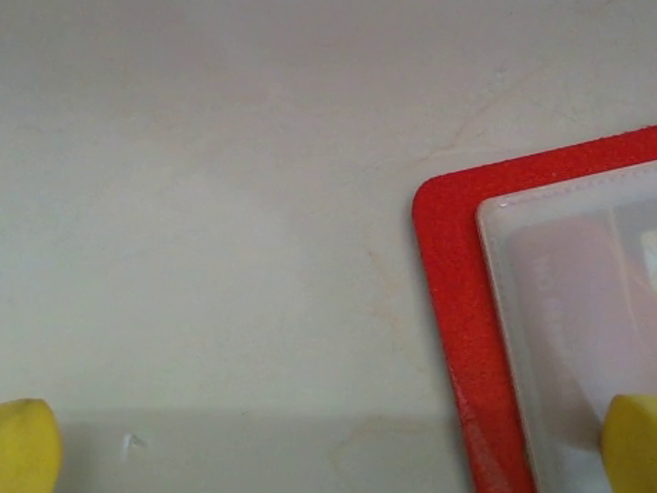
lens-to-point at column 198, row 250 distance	4.2 inches
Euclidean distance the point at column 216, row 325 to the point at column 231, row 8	2.5 inches
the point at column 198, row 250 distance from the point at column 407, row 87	2.0 inches
